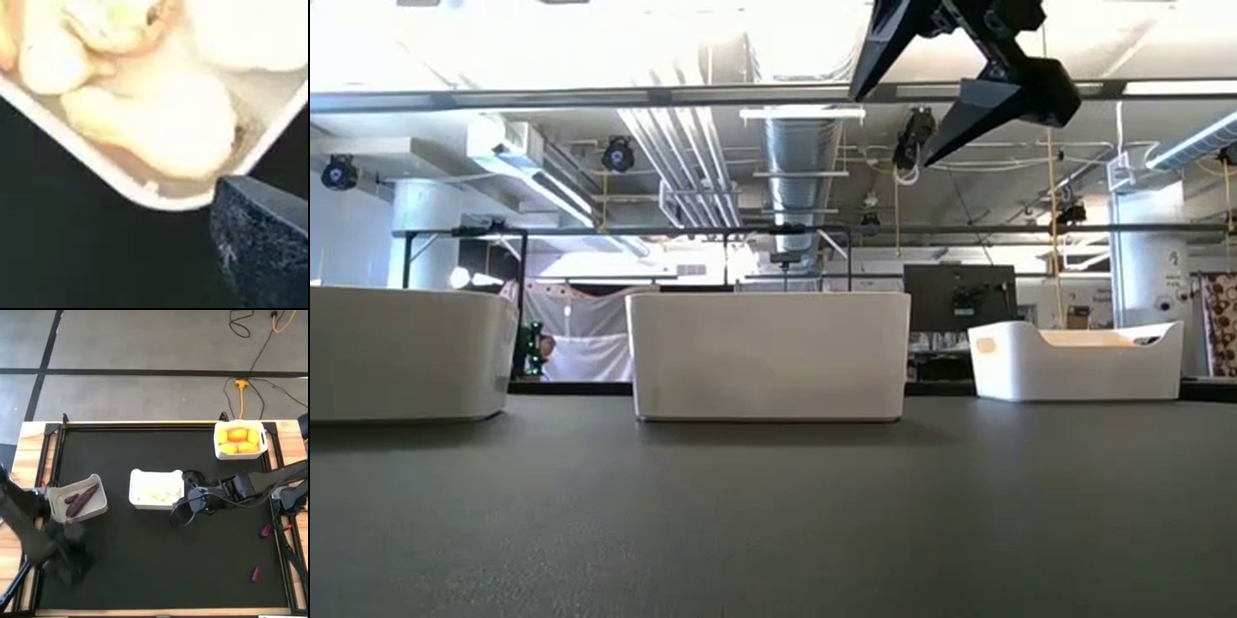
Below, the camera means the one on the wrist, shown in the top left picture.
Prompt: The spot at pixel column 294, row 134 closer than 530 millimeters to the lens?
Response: yep

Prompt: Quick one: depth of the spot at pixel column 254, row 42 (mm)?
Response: 268 millimeters

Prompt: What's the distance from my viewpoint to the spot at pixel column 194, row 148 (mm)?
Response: 265 millimeters

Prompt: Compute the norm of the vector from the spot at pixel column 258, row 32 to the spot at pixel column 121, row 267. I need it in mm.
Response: 108 millimeters

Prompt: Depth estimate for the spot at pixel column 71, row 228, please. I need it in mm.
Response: 296 millimeters

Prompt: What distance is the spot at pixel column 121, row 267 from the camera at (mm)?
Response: 291 millimeters

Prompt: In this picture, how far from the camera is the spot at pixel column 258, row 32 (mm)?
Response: 269 millimeters

